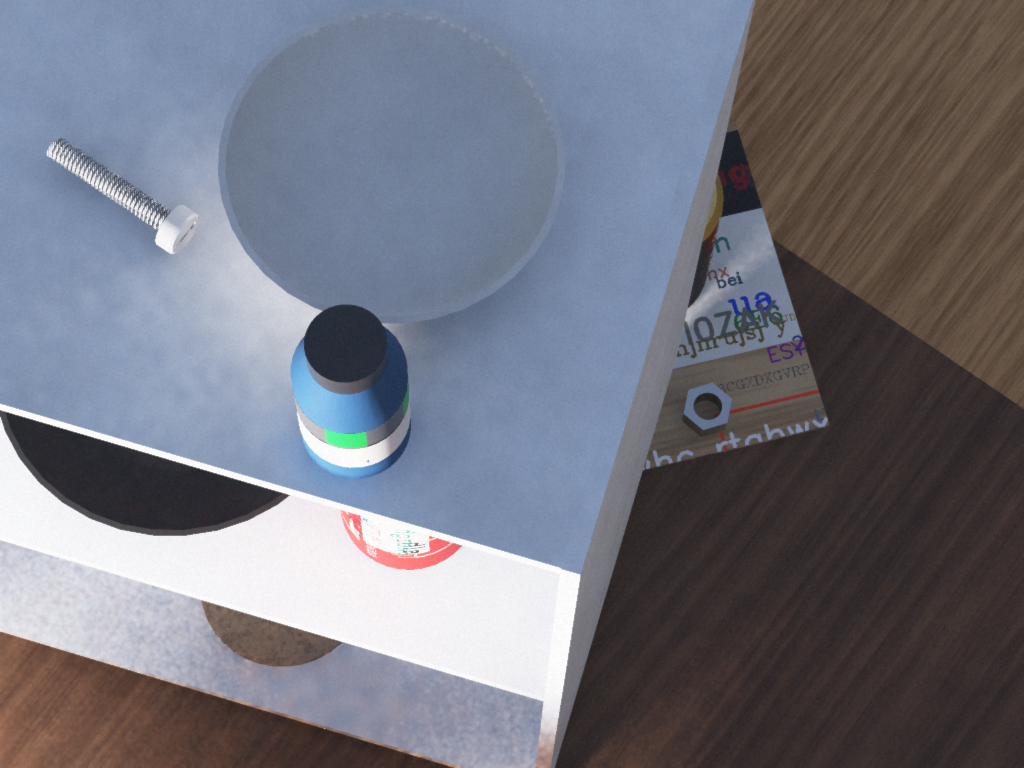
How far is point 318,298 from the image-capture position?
101.9 cm

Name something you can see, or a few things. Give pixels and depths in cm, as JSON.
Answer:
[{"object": "nut", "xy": [711, 396], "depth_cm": 152.1}, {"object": "bottle", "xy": [351, 392], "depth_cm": 94.8}]

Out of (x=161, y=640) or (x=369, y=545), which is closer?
(x=369, y=545)

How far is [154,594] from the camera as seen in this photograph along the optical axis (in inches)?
58.16

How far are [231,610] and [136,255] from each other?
0.453 m

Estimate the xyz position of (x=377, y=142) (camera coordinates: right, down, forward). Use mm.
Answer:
(-55, -98, 1068)

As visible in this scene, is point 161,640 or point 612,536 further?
point 161,640

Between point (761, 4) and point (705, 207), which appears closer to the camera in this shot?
point (705, 207)

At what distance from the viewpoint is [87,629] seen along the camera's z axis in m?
1.470

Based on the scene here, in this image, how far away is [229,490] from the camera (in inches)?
49.09

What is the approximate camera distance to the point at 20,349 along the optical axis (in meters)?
1.040

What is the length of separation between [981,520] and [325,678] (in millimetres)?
386

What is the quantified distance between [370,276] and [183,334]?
7.8 centimetres

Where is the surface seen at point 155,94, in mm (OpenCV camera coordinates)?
(-146, -119, 1078)

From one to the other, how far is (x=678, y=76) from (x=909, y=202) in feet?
3.950

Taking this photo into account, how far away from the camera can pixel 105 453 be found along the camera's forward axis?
1.259 meters

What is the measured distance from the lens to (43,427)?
1.253m

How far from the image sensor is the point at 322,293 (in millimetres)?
1027
